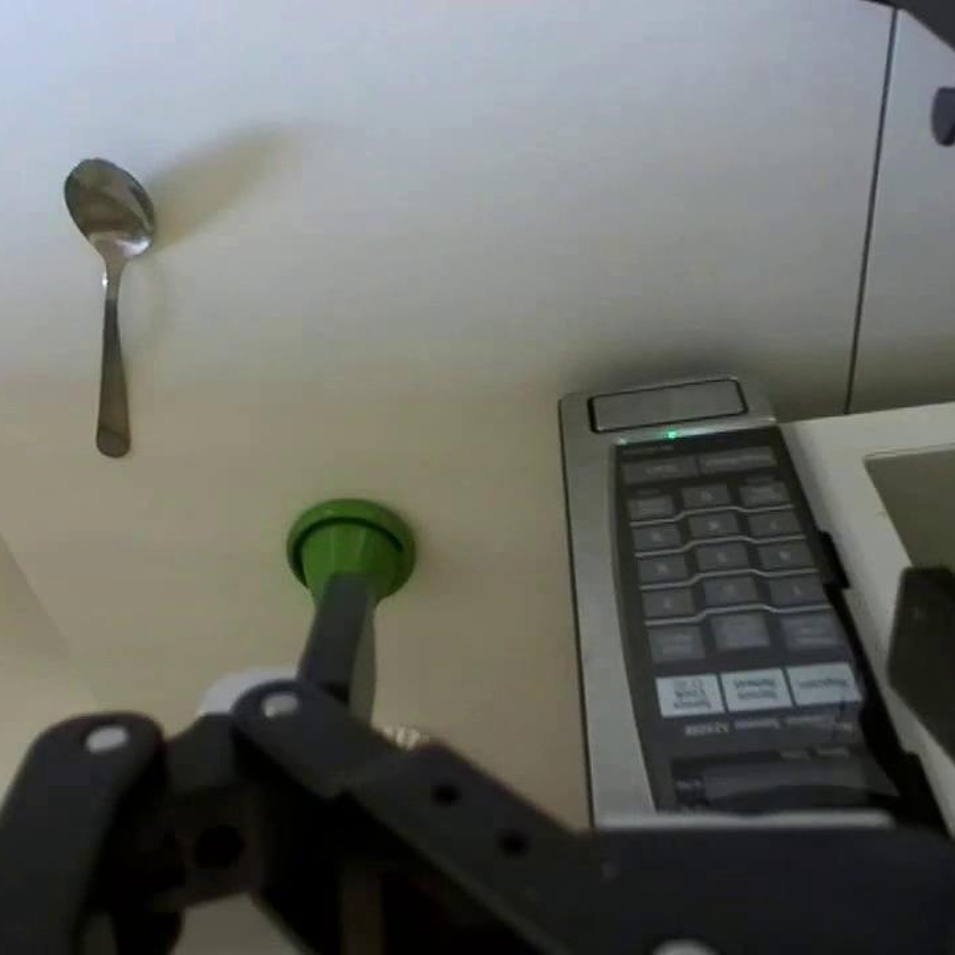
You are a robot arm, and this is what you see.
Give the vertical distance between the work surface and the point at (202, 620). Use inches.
0
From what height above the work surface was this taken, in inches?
15
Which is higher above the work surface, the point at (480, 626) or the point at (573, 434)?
point at (573, 434)
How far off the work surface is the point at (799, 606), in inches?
6
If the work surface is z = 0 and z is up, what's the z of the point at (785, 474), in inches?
4
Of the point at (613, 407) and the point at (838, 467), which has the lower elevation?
point at (613, 407)
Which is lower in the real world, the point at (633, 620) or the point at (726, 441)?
point at (726, 441)
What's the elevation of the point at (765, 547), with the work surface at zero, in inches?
5
